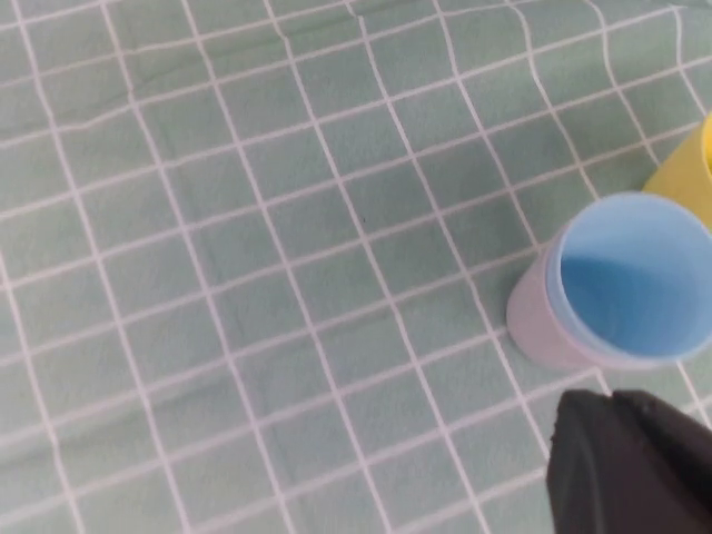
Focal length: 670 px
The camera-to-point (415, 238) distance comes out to 40 cm.
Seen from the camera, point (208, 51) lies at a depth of 43 cm.
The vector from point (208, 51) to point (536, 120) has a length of 21 cm.
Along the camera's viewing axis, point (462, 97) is 42 cm out.
